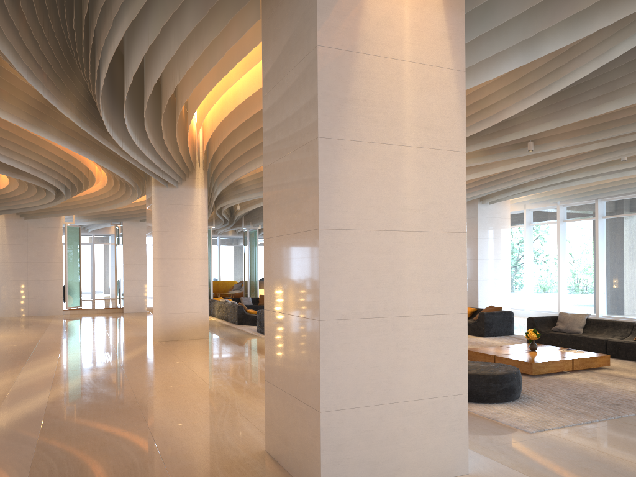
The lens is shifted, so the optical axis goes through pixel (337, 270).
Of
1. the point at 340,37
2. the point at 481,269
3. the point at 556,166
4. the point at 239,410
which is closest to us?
the point at 340,37

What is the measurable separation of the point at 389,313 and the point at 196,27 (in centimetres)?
368

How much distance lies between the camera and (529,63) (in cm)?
605

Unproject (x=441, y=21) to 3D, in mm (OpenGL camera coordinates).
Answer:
(796, 1889, -4181)

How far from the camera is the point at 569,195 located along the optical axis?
15982 mm

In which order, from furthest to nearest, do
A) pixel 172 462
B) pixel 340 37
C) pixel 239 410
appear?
pixel 239 410 > pixel 172 462 > pixel 340 37

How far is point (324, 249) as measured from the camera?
12.4ft

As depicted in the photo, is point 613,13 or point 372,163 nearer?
point 372,163

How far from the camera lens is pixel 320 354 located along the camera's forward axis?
375cm

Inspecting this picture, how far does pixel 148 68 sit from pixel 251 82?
52.1 inches

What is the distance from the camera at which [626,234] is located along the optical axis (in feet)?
48.7

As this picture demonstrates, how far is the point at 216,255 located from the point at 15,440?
83.6 ft

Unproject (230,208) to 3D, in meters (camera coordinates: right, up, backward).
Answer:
(-3.96, 2.31, -20.52)

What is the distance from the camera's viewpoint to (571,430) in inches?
212

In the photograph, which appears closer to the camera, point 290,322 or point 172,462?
point 290,322

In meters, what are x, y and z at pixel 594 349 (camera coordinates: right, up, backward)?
(4.61, -1.43, -9.87)

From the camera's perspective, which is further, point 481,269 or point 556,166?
point 481,269

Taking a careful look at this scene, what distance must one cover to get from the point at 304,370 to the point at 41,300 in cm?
1938

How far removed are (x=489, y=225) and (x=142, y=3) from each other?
13.9 m

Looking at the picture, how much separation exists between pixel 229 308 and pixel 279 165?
1268cm

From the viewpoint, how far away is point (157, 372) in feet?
28.5

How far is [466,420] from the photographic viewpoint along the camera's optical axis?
427cm

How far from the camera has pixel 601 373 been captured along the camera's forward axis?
8.21 metres
